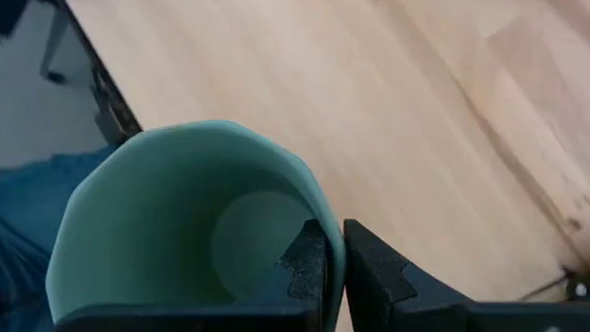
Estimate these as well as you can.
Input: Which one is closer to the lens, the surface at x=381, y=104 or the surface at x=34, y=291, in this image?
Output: the surface at x=381, y=104
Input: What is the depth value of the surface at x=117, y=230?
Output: 117 mm
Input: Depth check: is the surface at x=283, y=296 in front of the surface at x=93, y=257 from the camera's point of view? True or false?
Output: true
